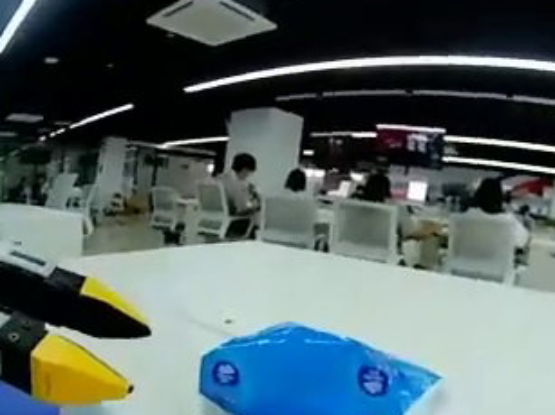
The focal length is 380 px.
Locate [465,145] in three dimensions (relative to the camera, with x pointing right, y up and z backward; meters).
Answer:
(2.376, 0.880, -4.542)

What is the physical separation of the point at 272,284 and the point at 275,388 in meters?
0.462

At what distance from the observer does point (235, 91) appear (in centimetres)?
516.0

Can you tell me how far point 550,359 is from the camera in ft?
1.077

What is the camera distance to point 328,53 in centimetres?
413.8

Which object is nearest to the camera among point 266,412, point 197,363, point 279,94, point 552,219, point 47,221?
point 266,412

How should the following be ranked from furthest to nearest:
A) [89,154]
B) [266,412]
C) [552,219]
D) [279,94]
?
[89,154] → [279,94] → [552,219] → [266,412]

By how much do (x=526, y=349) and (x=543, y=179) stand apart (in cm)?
488.3

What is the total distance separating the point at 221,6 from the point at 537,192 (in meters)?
4.250

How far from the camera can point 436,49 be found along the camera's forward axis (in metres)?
3.581

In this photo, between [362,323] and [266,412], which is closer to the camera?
[266,412]

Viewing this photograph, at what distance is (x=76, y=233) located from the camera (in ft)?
6.289

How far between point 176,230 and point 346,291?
13.823 ft

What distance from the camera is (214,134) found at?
5.272m

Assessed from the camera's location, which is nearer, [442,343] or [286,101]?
[442,343]

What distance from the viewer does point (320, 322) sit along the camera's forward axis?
46.1 centimetres

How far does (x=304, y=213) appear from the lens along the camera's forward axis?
322.1 cm

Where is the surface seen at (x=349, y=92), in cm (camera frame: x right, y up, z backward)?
(89.0, 153.5, -489.4)

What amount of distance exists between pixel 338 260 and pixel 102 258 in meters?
0.591

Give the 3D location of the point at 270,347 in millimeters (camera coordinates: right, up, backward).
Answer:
(-6, -78, -208)

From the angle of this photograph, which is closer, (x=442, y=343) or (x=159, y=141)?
(x=442, y=343)

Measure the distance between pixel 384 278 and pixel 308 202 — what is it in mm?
2437

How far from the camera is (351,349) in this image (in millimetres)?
192
